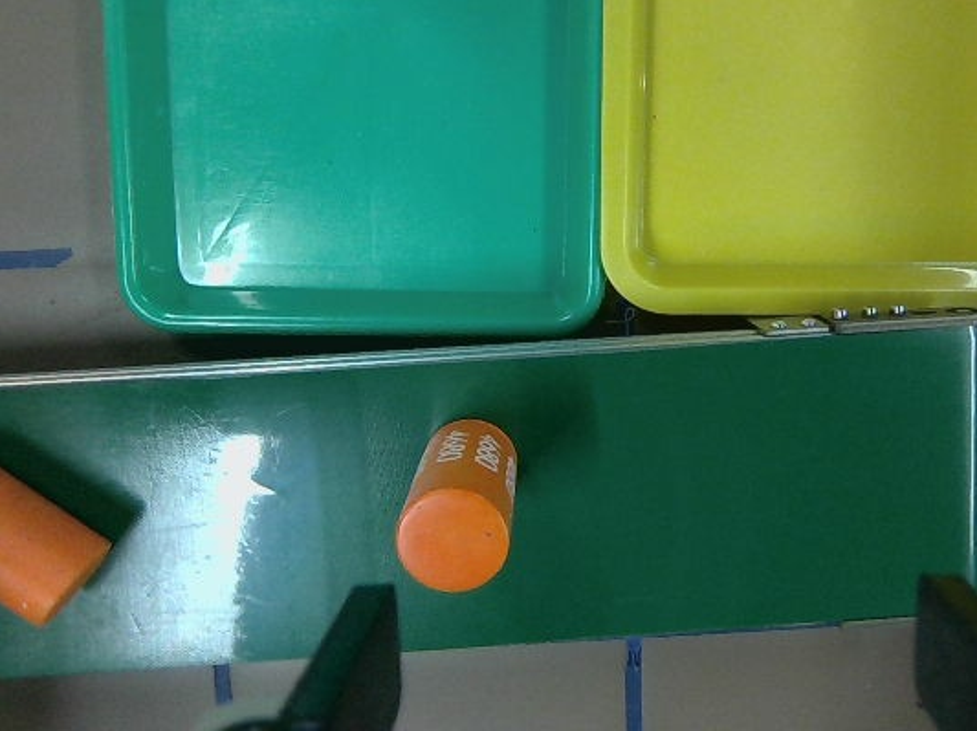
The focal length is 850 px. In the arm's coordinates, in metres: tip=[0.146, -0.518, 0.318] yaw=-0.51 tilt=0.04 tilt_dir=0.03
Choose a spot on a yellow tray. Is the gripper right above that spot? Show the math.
Yellow tray: pixel (860, 43)
Where the gripper would land: (597, 364)
Error right in the image: about 0.149 m
Error up in the image: about 0.160 m
Image right, in the arm's axes = (cos(yaw), sin(yaw)) = (cos(-0.51), sin(-0.51)) = (0.873, -0.488)
Image up, in the arm's axes = (-sin(yaw), cos(yaw)) = (0.488, 0.873)
Move = error right * image right + error up * image up = 0.149 * (0.873, -0.488) + 0.160 * (0.488, 0.873) = (0.208, 0.067) m
Goal = tip + move = (0.146, -0.518) + (0.208, 0.067) = (0.354, -0.451) m
Distance to move = sqrt(0.208^2 + 0.067^2) = 0.219 m
Lined up (within 0.02 m)? 0.219 >= 0.02, so no
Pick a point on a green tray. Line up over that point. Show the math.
Green tray: pixel (354, 39)
Where the gripper would land: (597, 364)
Error right in the image: about -0.121 m
Error up in the image: about 0.167 m
Image right, in the arm's axes = (cos(yaw), sin(yaw)) = (cos(-0.51), sin(-0.51)) = (0.873, -0.488)
Image up, in the arm's axes = (-sin(yaw), cos(yaw)) = (0.488, 0.873)
Move = error right * image right + error up * image up = -0.121 * (0.873, -0.488) + 0.167 * (0.488, 0.873) = (-0.024, 0.205) m
Goal = tip + move = (0.146, -0.518) + (-0.024, 0.205) = (0.122, -0.313) m
Distance to move = sqrt((-0.024)^2 + 0.205^2) = 0.206 m
Lined up before moving (within 0.02 m)? 0.206 >= 0.02, so no
